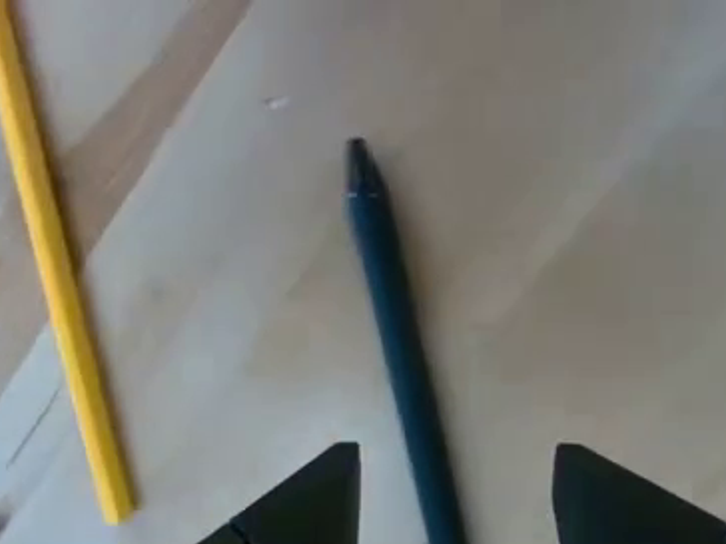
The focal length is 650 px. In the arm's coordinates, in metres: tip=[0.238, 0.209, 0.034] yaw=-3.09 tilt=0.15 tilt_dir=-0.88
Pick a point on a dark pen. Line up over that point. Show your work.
Dark pen: pixel (409, 399)
Going straight down, the gripper lands at: (470, 401)
Gap right in the picture ≈ -0.014 m
Gap up in the picture ≈ 0.002 m
Picture right, in the arm's axes = (cos(yaw), sin(yaw)) = (cos(-3.09), sin(-3.09)) = (-0.999, -0.052)
Picture up, in the arm's axes = (-sin(yaw), cos(yaw)) = (0.052, -0.999)
Move = gap right * picture right + gap up * picture up = -0.014 * (-0.999, -0.052) + 0.002 * (0.052, -0.999) = (0.014, -0.001) m
Target = tip + move = (0.238, 0.209) + (0.014, -0.001) = (0.252, 0.208) m
Distance to move = sqrt(0.014^2 + (-0.001)^2) = 0.014 m
Lined up to begin with (within 0.02 m)? 0.014 < 0.02, so yes
